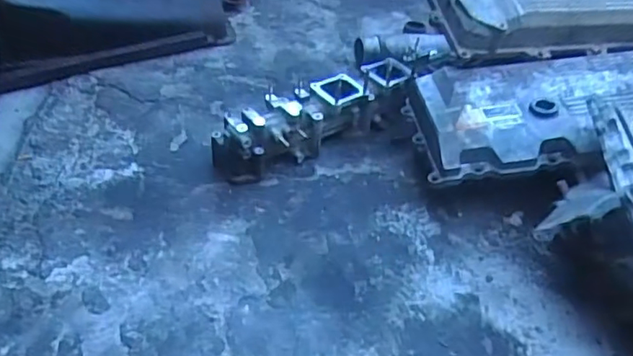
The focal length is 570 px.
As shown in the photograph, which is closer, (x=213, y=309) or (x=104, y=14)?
(x=213, y=309)

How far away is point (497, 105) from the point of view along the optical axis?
3.730 ft

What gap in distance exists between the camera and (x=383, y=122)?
1.396m

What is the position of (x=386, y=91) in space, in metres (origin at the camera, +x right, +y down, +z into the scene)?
(0.161, -0.198, 1.306)

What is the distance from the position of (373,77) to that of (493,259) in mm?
480

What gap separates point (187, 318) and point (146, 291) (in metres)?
0.098

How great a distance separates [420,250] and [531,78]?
0.420m

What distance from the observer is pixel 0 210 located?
1160 mm

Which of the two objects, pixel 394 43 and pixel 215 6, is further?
pixel 215 6

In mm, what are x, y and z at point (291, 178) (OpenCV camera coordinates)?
(-56, 1, 1271)

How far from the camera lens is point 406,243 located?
113.9cm

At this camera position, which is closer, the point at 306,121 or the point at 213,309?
the point at 213,309

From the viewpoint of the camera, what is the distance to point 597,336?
1.004 metres

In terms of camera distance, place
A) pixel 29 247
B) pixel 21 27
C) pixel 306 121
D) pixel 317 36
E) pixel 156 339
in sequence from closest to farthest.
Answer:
1. pixel 156 339
2. pixel 29 247
3. pixel 306 121
4. pixel 21 27
5. pixel 317 36

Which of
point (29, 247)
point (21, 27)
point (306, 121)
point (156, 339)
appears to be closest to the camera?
point (156, 339)

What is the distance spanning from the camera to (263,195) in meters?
1.217

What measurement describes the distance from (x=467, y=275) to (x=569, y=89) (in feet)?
1.403

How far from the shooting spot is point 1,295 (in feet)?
3.294

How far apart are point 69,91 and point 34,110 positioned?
10.4cm

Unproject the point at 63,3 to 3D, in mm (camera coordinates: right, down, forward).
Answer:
(-659, -455, 1479)

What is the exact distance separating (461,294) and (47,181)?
0.887m

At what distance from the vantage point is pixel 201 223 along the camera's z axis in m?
1.151

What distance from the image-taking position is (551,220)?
98.5 centimetres
